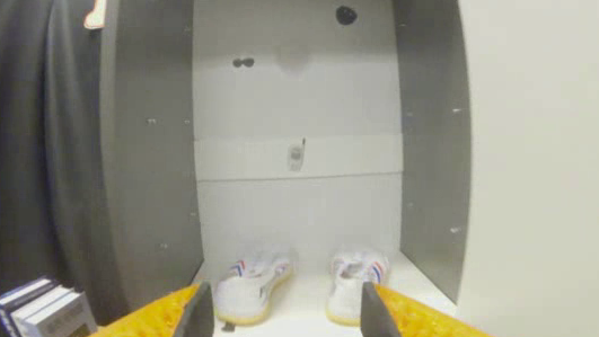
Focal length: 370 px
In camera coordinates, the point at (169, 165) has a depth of 46 cm.
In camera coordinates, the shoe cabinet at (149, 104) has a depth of 39 cm.
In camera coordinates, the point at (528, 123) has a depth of 26 cm.
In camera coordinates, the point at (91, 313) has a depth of 58 cm.
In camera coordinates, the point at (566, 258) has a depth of 21 cm.
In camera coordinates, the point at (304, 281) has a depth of 52 cm.
